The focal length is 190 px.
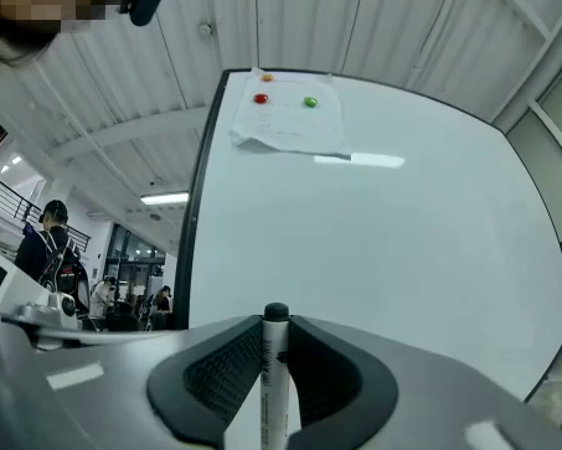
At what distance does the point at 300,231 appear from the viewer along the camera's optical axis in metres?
0.22

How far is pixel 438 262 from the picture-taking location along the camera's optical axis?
0.21 metres

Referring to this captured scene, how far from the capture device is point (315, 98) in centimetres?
32.9

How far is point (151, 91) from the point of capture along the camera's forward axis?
1107 millimetres

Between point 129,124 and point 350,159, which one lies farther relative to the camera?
point 129,124

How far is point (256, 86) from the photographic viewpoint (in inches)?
13.27

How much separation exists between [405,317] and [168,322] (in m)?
0.26

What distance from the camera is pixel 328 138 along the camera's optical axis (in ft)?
0.93

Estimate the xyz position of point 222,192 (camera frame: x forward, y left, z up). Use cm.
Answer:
(23.2, 7.4, 4.1)

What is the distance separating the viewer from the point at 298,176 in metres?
0.25

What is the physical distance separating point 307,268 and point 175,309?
148 millimetres

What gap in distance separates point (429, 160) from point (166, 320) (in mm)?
470

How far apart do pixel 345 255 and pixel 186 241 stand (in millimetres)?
185

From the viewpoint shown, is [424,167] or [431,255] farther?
[424,167]

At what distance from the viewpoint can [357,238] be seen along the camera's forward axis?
8.63 inches

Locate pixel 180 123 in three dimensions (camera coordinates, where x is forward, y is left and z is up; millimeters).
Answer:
(1285, 790, 808)

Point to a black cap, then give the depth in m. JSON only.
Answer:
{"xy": [276, 313], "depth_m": 0.101}

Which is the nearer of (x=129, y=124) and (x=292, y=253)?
(x=292, y=253)
